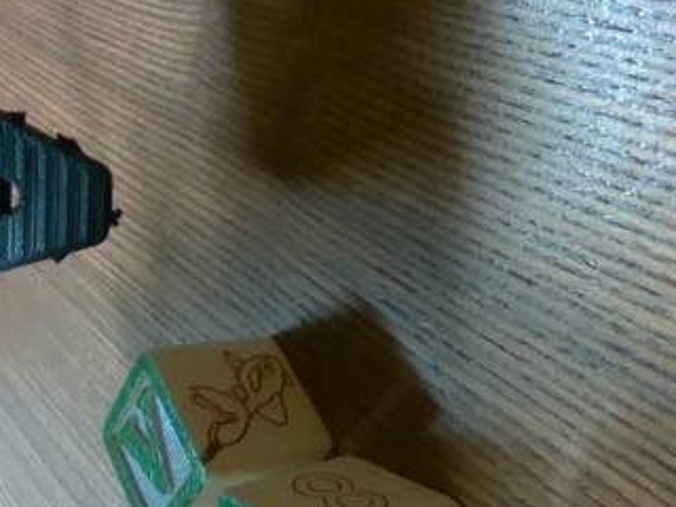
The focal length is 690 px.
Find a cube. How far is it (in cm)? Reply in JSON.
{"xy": [212, 421], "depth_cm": 12.6}
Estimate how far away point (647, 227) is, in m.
0.09
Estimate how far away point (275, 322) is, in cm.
14.8
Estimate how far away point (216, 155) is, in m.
0.16
